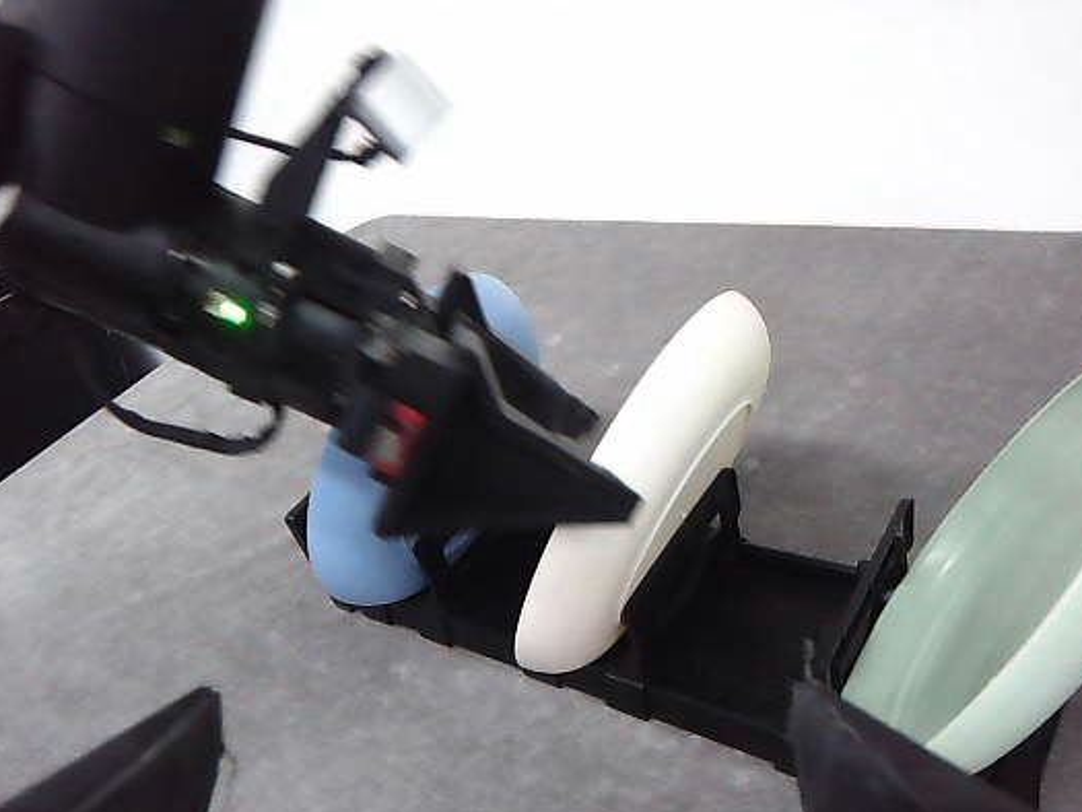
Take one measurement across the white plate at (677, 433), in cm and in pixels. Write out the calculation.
Actual span ~ 16.8 cm
Edges: (523, 667), (757, 313)
Span in the image = sqrt((757 - 523)**2 + (667 - 313)**2) = 424 px
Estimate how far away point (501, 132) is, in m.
0.923
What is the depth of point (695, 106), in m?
0.781
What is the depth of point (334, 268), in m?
0.317
